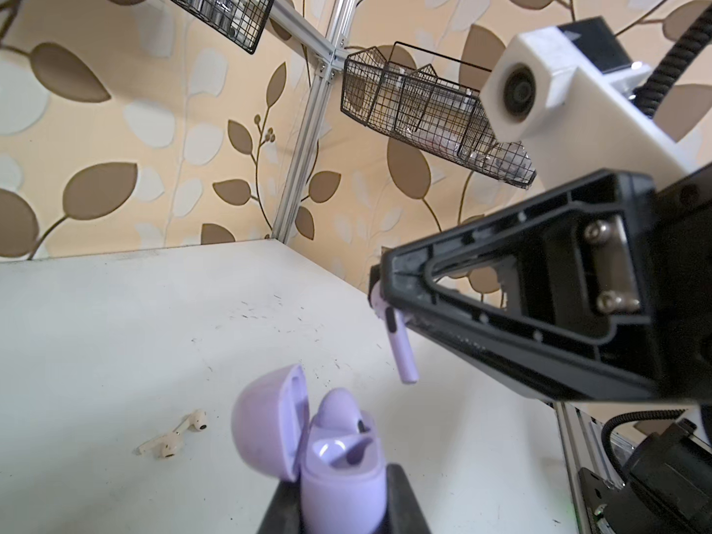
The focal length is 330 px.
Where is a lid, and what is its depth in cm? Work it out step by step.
Location: (271, 408)
Endpoints: (233, 411), (307, 425)
Apparent size = sqrt((307 - 233)^2 + (425 - 411)^2) = 75 px
Actual size: about 1.9 cm
Depth = focal length * actual size / apparent size = 330 * 1.9 / 75 = 8.4 cm
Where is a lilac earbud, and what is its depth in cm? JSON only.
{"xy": [386, 311], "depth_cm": 10.8}
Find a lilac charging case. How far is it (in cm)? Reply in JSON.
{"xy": [327, 450], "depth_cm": 8.0}
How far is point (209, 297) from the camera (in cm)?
50.5
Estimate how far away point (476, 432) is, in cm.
46.5
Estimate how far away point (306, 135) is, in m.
0.80
